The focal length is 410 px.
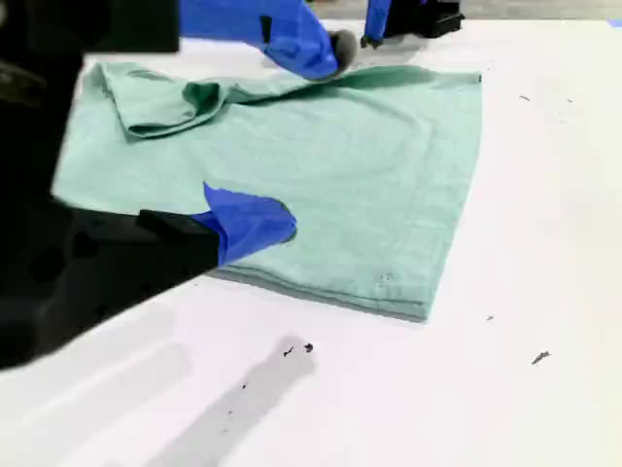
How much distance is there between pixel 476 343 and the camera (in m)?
0.140

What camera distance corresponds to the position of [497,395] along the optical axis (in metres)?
0.125

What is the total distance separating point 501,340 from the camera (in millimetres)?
141

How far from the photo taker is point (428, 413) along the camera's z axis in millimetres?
121

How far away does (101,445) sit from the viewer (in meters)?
0.118

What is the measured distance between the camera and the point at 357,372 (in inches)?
5.22

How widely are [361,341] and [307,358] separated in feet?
0.062

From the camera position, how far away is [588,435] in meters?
0.115

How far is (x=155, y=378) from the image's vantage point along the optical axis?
0.134 m

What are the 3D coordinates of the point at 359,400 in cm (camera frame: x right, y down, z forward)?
(0.8, 5.7, 12.5)

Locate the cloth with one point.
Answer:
(389, 176)

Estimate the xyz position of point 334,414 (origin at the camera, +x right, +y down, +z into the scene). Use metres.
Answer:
(0.001, 0.060, 0.122)

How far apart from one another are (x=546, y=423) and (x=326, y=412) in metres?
0.061
